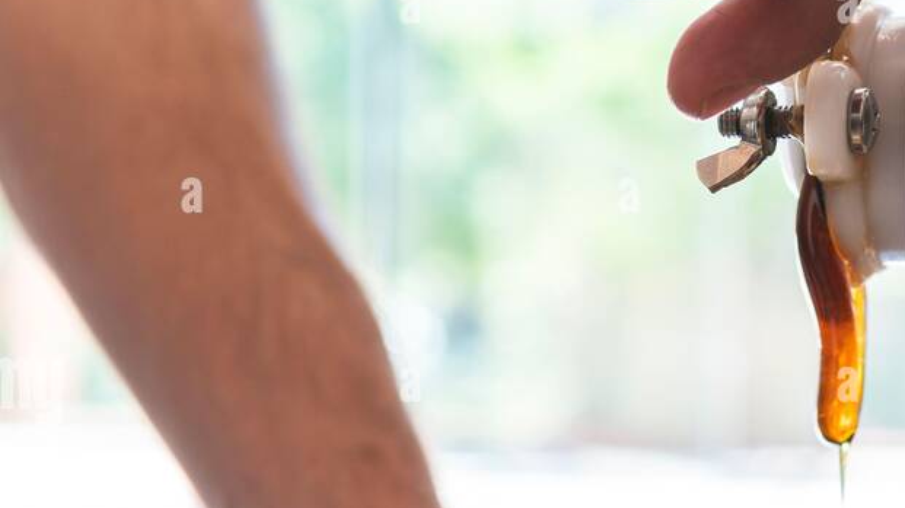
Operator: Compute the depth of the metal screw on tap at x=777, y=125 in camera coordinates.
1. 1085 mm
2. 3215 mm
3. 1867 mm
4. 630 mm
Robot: 4
